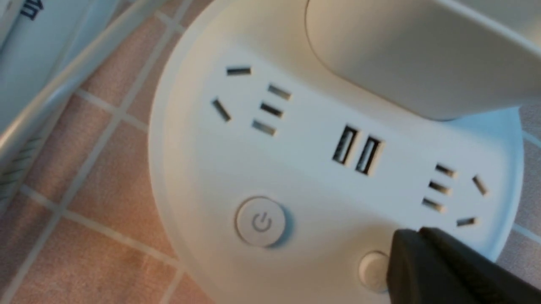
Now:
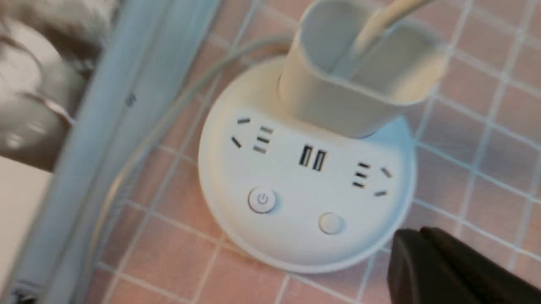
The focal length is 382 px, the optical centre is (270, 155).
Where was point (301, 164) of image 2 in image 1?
[335, 158]
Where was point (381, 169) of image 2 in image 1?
[472, 178]
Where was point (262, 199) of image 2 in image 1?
[261, 223]
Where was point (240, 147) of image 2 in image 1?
[228, 119]
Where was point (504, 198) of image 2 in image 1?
out of view
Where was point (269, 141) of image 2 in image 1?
[281, 113]
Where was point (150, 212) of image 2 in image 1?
[61, 212]
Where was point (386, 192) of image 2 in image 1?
[475, 220]
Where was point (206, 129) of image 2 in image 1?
[167, 77]
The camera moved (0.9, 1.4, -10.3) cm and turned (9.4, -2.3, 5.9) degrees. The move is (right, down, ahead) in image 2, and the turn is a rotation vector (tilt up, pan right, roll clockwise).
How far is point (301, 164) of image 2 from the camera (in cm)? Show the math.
Match in image 1: (335, 158)
Lens distortion: small
With the camera's turn undone = (335, 158) rotated by (-9.4, 2.3, -5.9) degrees = (355, 214)
Shift in x = 355 − 301 = 54 px
Pixels from centre = 355 − 270 = 85 px
Depth = (focal length × move right − pixels from centre × move ahead) / shift = (382 × 0.9 − 85 × (-10.3)) / 54 = (343.8 − (-875.5)) / 54 = 1219.3 / 54 = 22.6 cm
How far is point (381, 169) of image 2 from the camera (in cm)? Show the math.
Match in image 1: (472, 178)
Lens distortion: small
With the camera's turn undone = (472, 178) rotated by (-9.4, 2.3, -5.9) degrees = (501, 220)
Shift in x = 501 − 381 = 120 px
Pixels from centre = 501 − 270 = 231 px
Depth = (focal length × move right − pixels from centre × move ahead) / shift = (382 × 0.9 − 231 × (-10.3)) / 120 = (343.8 − (-2379.3)) / 120 = 2723.1 / 120 = 22.7 cm
